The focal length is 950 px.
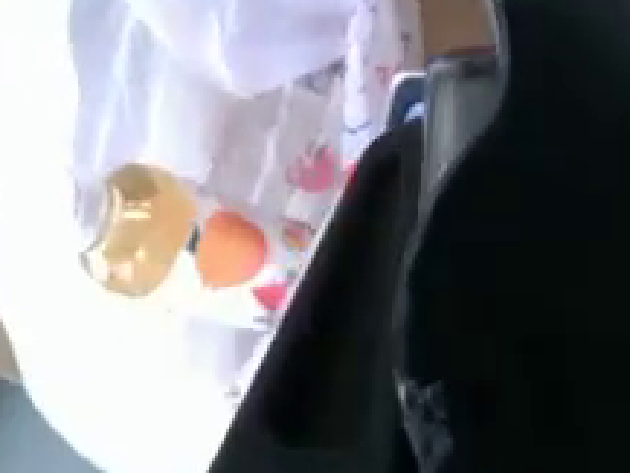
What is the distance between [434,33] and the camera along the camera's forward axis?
0.566 m

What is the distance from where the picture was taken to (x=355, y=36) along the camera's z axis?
509 millimetres

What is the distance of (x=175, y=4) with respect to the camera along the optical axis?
0.561 metres

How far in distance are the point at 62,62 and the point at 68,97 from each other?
1.8 centimetres

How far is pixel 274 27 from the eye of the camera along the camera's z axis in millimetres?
591

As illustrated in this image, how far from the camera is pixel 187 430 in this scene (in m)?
0.539

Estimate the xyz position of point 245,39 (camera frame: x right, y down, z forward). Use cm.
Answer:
(-4.1, -12.3, 59.6)

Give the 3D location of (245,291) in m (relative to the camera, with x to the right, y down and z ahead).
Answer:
(-0.034, 0.028, 0.505)

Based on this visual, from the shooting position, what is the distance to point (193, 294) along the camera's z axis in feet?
1.603

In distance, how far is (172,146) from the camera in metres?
0.598

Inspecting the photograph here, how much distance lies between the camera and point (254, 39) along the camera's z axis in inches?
23.50

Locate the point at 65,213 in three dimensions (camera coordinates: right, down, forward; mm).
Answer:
(-126, -13, 521)

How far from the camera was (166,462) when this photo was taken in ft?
1.753
